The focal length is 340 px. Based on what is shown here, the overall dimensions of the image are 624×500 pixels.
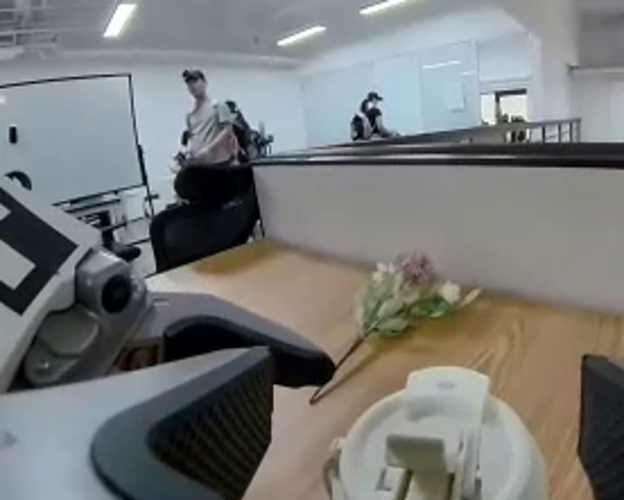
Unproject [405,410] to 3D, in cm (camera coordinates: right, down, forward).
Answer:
(3.8, 7.2, 14.4)

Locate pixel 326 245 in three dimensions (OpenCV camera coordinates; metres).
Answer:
(0.038, -0.012, 0.934)

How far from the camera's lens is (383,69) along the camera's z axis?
17.653 ft

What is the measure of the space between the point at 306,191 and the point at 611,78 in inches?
263.70

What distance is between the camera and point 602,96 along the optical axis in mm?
4262

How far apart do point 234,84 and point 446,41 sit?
4.042m

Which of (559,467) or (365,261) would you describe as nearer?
(559,467)

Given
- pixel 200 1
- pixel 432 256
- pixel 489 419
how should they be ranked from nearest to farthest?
pixel 489 419 → pixel 432 256 → pixel 200 1

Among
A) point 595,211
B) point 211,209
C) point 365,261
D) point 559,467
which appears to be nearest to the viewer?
point 559,467

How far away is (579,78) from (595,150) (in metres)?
6.613

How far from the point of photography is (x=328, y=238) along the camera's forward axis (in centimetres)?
91.6

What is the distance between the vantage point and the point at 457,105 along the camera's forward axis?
474.2 centimetres

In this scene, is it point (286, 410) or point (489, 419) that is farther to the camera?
point (286, 410)

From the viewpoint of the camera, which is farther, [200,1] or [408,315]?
[200,1]

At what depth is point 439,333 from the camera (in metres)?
0.507

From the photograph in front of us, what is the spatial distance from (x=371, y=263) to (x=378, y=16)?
6.303 m

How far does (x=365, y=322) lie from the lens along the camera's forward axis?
0.539 m

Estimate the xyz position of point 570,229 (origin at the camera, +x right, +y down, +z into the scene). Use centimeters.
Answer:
(40.2, -2.2, 43.8)

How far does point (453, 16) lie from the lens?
432.5cm

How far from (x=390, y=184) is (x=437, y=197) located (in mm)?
117

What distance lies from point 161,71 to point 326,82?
3.068 metres

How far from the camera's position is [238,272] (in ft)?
3.006

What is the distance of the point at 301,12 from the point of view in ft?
19.295
